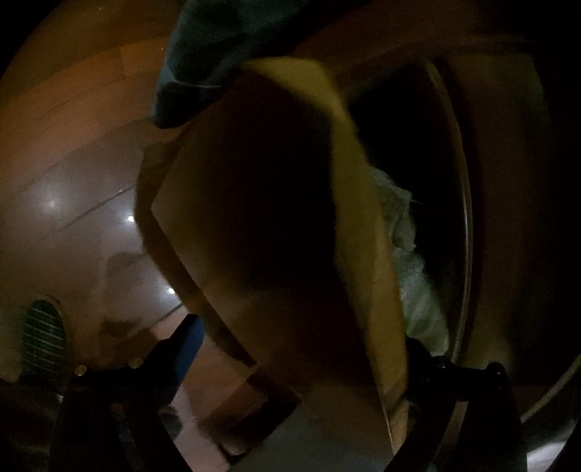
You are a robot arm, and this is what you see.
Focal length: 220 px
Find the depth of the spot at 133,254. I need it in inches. It's 5.0 in away.
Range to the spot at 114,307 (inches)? Depth: 4.6 in.
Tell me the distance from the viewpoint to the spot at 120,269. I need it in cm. It's 12.0 cm away.
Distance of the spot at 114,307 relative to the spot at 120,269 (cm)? About 2.7 cm.
